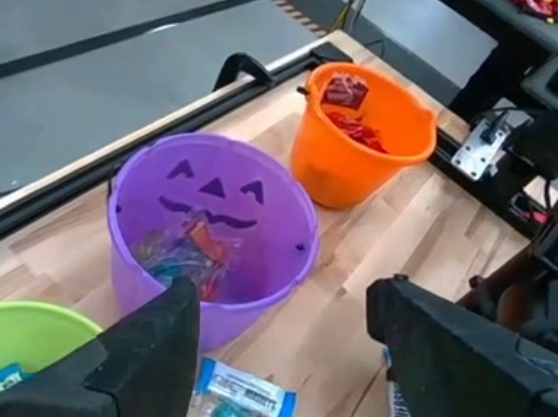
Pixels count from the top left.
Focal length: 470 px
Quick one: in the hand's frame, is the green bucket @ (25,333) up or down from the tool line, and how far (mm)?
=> down by 134
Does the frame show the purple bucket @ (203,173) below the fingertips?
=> no
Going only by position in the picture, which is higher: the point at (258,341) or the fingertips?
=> the fingertips
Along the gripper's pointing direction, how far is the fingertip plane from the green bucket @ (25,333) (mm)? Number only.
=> 182
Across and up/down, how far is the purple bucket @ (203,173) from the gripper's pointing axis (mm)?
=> left by 58, then down by 63
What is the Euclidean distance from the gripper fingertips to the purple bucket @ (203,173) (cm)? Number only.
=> 36.2
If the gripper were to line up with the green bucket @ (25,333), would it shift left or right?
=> left
